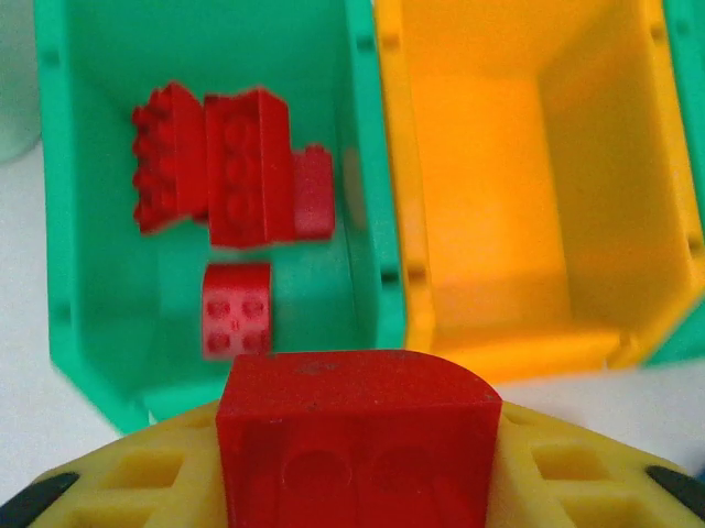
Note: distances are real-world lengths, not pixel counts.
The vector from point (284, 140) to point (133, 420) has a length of 134 mm.
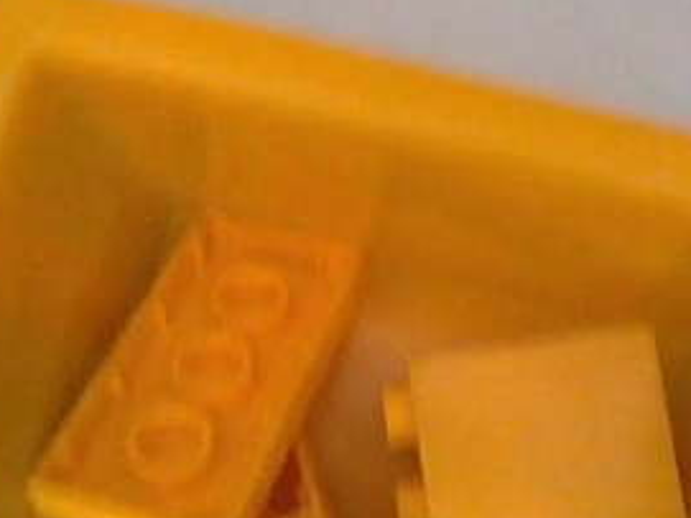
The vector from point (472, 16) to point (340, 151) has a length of 87 mm.
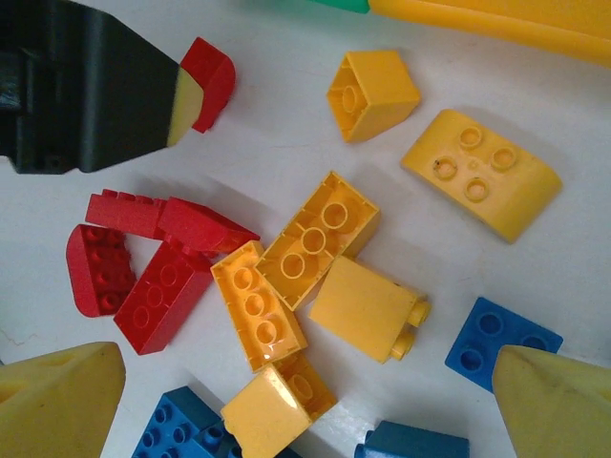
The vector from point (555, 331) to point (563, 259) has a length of 30 mm.
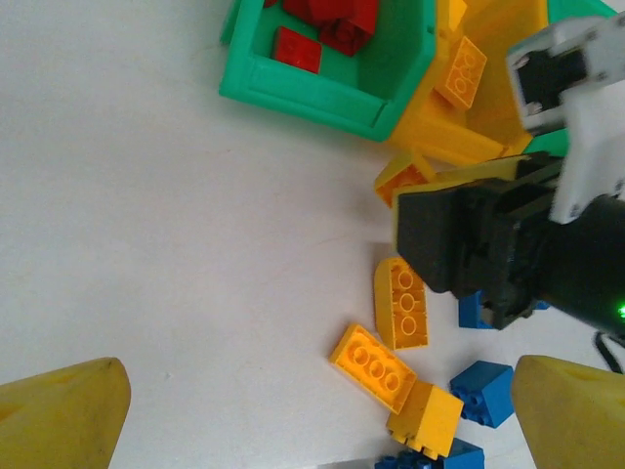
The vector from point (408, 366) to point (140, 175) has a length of 231 mm.
